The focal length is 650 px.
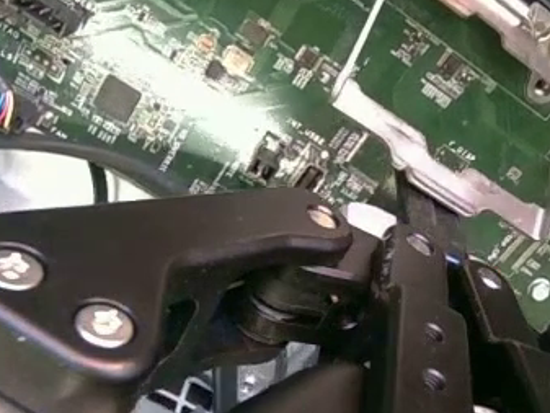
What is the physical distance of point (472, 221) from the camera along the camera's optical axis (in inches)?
8.04

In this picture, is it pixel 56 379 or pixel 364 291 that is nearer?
pixel 56 379

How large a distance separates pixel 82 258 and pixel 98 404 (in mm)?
19

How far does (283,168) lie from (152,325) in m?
0.133

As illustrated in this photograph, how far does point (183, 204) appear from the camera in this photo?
0.102 meters

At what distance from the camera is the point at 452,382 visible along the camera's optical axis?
0.264 ft

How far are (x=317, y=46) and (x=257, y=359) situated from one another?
4.15 inches

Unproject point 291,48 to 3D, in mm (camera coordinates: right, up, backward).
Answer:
(5, 45, -189)

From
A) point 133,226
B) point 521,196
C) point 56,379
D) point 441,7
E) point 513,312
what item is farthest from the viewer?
point 521,196

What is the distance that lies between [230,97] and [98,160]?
0.142 ft

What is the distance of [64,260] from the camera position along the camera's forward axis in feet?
0.259

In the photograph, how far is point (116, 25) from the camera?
19.2 centimetres

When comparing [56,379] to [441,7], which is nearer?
[56,379]

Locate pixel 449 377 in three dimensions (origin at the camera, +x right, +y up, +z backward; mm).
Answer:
(23, -23, -82)

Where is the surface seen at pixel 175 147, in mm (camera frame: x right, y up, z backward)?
(-30, 18, -206)

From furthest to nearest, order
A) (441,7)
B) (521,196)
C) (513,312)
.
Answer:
(521,196), (441,7), (513,312)

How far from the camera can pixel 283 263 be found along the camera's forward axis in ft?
0.365

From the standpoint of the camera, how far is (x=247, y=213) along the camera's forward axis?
107 millimetres

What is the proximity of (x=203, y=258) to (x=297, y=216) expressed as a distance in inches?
1.03

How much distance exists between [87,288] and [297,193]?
52mm

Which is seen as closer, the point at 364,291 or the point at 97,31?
the point at 364,291

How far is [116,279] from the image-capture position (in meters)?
0.079

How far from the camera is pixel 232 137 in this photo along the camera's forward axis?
0.202 meters
